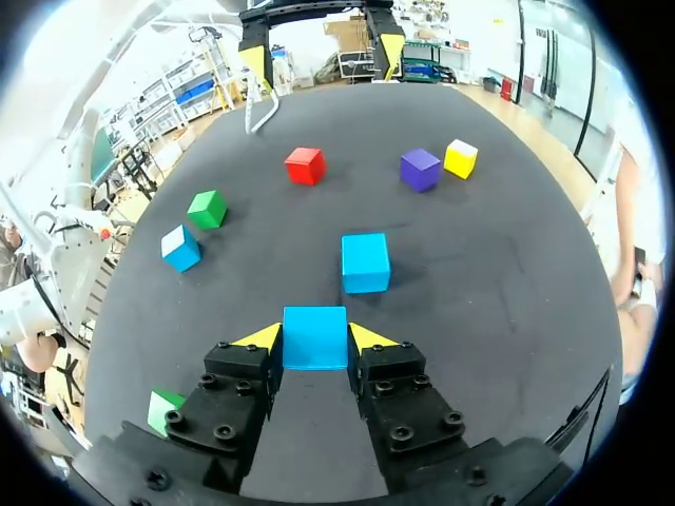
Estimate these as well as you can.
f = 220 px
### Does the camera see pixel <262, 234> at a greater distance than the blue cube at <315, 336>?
Yes.

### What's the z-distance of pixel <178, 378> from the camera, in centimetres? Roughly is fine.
13 cm.

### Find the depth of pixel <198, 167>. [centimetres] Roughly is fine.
33 cm.

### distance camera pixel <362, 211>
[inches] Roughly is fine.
8 in.

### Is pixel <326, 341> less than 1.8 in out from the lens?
No.

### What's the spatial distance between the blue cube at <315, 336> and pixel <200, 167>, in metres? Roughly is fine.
0.36 m.

